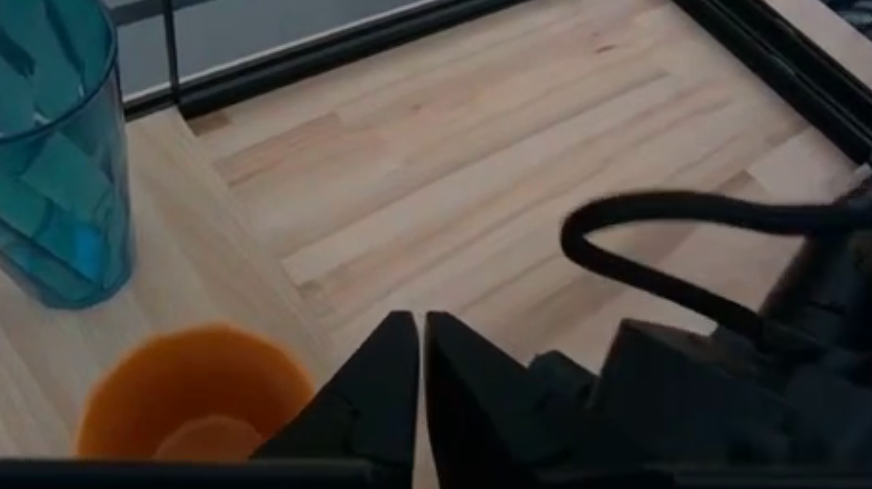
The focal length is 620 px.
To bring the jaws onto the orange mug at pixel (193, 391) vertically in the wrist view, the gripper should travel 10.6 cm down.
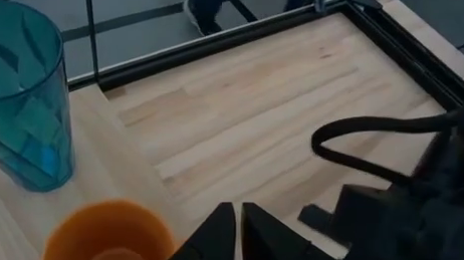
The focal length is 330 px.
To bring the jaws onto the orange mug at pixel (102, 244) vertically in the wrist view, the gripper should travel 11.2 cm down.
